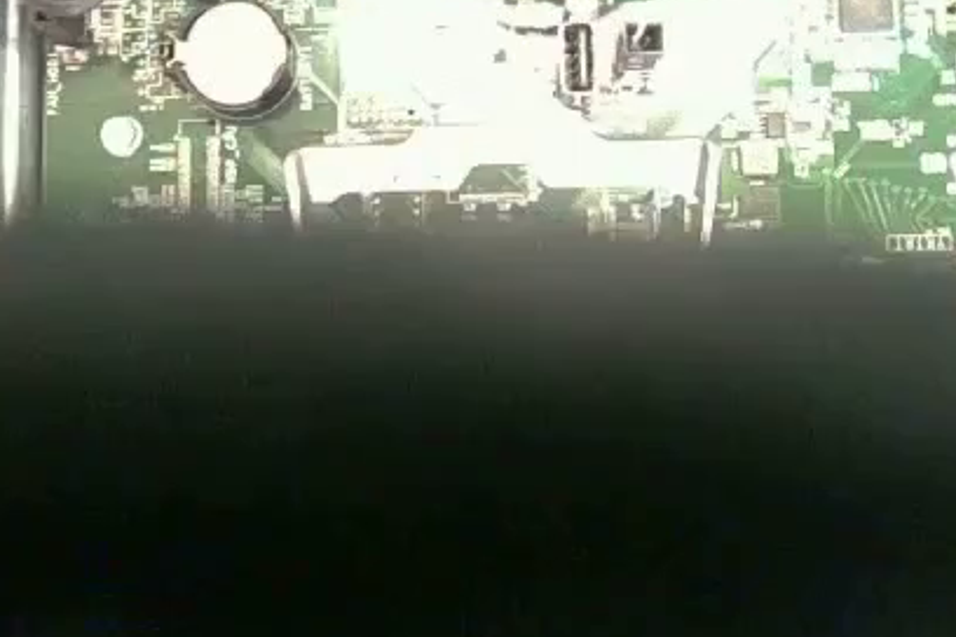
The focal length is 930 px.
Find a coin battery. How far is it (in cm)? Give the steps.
Location: (235, 57)
Endpoints: (198, 19), (279, 100)
Apparent size = √((279 - 198)² + (100 - 19)²) = 115 px
True size ≈ 2.2 cm
Distance from the camera = focal length × true size / apparent size = 930 × 2.2 / 115 = 17.8 cm
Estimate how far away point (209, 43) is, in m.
0.177
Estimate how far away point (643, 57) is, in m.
0.177
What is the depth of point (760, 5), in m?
0.181
